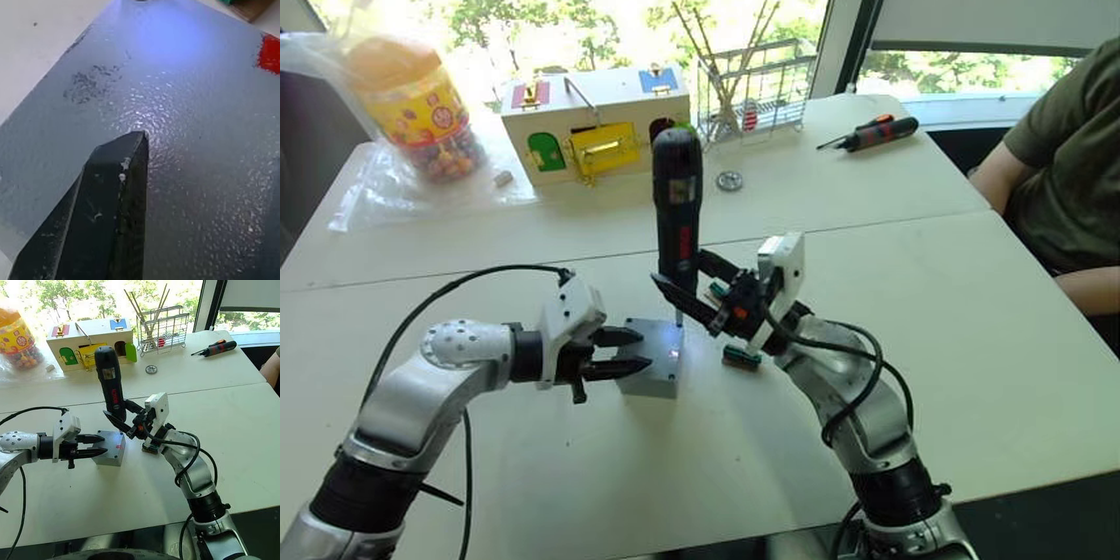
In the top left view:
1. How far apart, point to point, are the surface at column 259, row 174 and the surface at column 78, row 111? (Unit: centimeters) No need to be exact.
~4 centimeters
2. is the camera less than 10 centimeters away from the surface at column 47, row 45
no
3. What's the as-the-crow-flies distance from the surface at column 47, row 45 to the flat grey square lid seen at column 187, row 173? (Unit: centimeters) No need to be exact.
~10 centimeters
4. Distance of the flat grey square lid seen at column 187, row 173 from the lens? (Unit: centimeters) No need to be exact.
~10 centimeters
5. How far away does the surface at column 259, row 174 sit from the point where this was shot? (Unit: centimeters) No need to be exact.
~11 centimeters
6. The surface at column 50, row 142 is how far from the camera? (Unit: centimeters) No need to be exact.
~11 centimeters
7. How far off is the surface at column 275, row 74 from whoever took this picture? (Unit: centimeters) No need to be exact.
~12 centimeters
